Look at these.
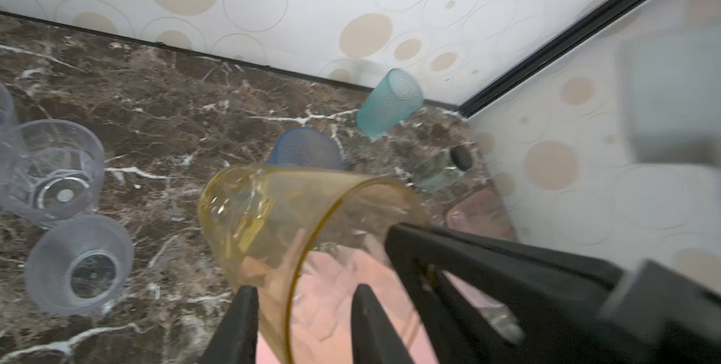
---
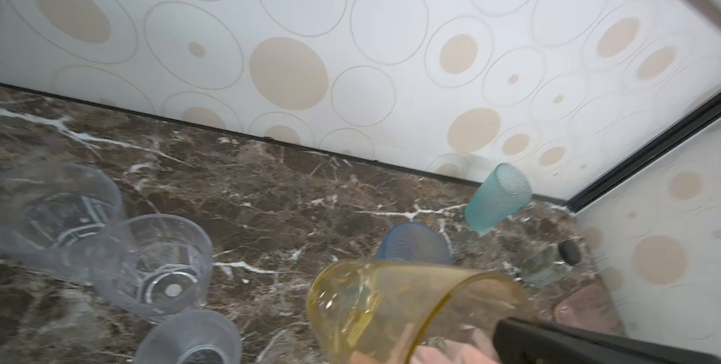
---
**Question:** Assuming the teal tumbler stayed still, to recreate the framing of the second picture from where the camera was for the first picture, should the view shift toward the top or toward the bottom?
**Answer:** toward the top

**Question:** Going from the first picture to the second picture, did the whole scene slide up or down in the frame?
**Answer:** down

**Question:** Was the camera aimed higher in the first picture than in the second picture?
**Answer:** no

